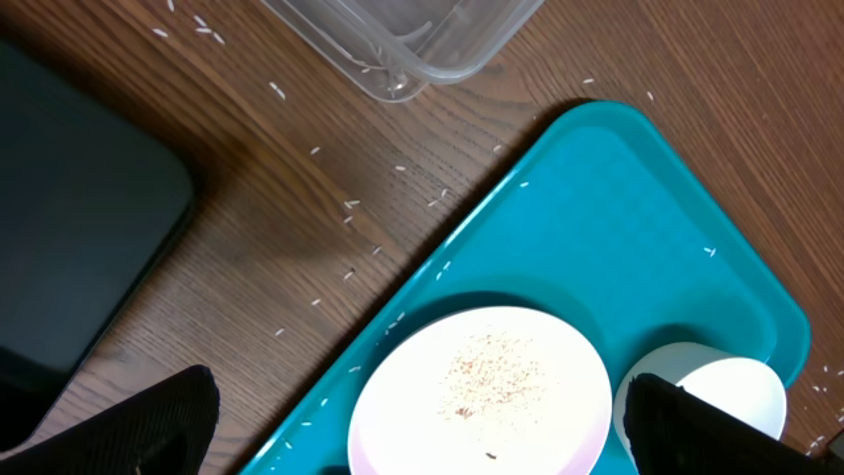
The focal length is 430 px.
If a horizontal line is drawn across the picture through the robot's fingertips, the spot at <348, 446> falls below it.
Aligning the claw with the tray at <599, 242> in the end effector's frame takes 4.8 inches to the right and 2.4 inches down.
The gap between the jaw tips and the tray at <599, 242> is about 9.4 inches.
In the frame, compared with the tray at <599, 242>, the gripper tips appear lower.
